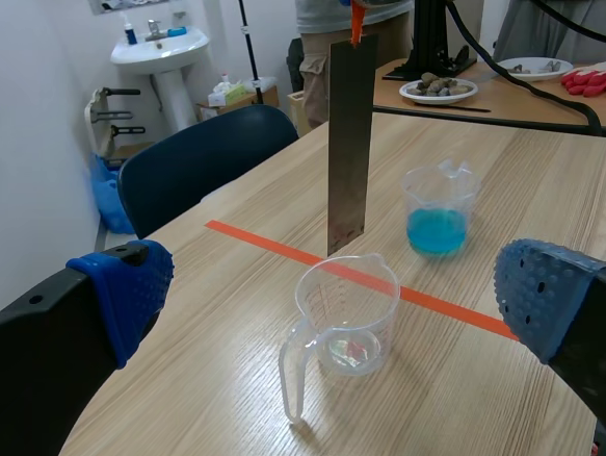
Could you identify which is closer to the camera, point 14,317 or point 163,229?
point 14,317

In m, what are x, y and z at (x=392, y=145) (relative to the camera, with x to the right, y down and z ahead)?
(0.177, -0.164, 0.817)

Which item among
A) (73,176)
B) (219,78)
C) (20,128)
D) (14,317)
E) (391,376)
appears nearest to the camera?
(14,317)

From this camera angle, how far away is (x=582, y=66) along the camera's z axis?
41.86 inches

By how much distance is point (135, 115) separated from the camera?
2.628 metres

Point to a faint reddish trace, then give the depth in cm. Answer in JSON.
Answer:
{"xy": [353, 349], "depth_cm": 35.0}

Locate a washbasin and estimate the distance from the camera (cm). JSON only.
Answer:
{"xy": [161, 52], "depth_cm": 239.8}

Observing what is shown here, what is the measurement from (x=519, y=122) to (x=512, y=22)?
1.742ft

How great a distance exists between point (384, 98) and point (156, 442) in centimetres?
92.5

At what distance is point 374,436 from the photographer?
335 mm

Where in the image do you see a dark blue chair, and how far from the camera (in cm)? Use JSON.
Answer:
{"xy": [200, 160], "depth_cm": 81.2}

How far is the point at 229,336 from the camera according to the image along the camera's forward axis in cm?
44.9

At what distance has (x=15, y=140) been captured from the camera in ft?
4.542

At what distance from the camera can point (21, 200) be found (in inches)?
50.49

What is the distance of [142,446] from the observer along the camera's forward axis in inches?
13.89

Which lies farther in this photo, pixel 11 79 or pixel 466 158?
pixel 11 79

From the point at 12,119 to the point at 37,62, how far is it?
2.054 feet

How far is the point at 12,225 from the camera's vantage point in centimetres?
117.9

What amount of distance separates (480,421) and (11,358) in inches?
14.25

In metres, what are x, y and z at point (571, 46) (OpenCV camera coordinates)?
(0.720, -0.488, 1.104)
